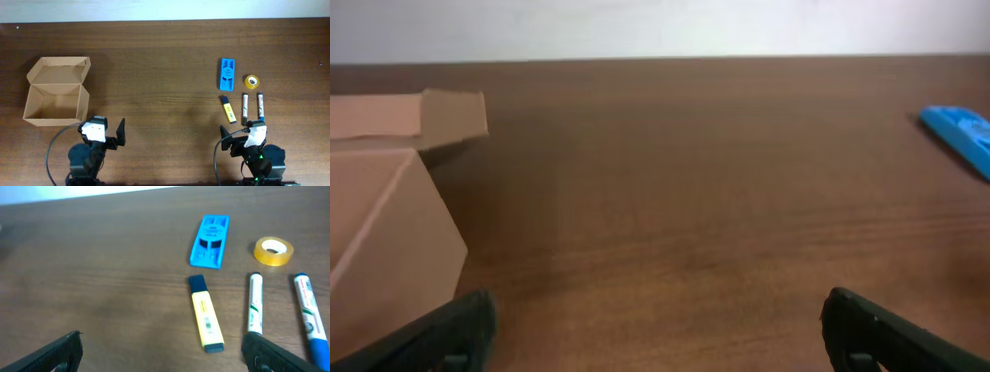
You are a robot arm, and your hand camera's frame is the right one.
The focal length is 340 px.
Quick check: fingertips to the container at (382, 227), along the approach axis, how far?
6.9cm.

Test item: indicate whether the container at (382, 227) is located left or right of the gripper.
Left.

